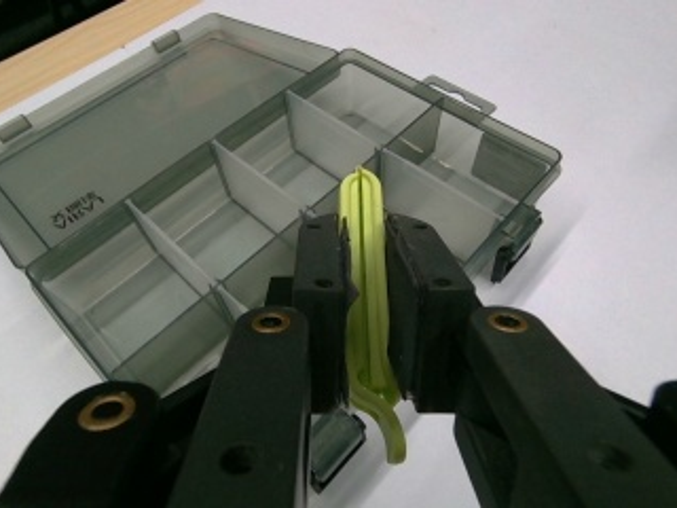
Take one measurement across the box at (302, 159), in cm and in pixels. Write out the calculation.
True size ≈ 22.0 cm
Edge pixels: (19, 266), (457, 102)
Apparent size = √((457 − 19)² + (266 − 102)²) = 468 px
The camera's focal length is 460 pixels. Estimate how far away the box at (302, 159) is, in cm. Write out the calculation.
Distance from the camera = focal length × true size ÷ apparent size = 460 × 22.0 ÷ 468 = 21.6 cm
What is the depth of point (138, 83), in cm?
30.3
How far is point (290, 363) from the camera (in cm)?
6.3
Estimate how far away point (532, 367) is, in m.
0.06
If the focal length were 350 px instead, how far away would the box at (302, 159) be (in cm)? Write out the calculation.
Distance from the camera = focal length × true size ÷ apparent size = 350 × 22.0 ÷ 468 = 16.5 cm
